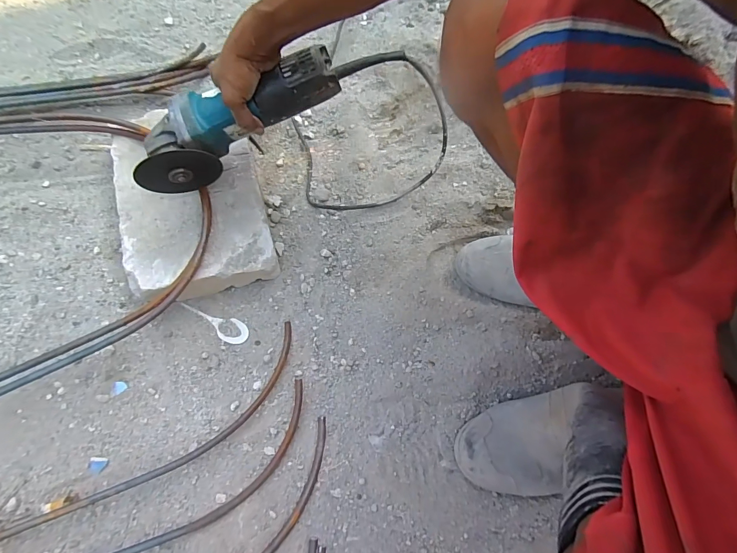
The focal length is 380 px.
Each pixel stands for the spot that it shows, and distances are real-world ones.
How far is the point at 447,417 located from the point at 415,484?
88 millimetres

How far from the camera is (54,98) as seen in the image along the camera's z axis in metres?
0.588

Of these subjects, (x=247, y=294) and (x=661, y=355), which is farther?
(x=247, y=294)

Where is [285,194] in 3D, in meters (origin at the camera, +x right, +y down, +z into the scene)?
(-0.140, -0.137, 0.634)

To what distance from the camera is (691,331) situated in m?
0.257

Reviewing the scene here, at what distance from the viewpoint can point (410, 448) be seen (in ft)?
1.584

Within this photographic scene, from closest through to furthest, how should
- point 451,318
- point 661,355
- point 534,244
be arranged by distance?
point 661,355
point 534,244
point 451,318

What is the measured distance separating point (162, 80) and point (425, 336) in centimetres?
61.9

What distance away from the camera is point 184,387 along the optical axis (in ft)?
1.724

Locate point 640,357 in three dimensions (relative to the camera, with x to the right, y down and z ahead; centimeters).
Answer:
(18.9, 5.6, 26.3)

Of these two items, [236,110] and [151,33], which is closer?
[236,110]

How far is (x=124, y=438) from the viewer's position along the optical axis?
1.597ft

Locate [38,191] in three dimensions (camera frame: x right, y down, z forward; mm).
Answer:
(-498, -128, 571)

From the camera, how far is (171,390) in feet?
1.710

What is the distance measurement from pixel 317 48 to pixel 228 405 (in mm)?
469

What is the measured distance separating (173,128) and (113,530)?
48.5 centimetres

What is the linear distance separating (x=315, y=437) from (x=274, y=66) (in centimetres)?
45.3

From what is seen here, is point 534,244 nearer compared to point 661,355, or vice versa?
point 661,355

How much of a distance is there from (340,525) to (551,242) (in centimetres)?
40.0

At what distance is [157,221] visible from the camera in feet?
1.726

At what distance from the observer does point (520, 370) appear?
496 mm

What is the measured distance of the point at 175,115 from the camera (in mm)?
452

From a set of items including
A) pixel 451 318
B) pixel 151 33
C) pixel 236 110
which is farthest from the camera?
pixel 151 33
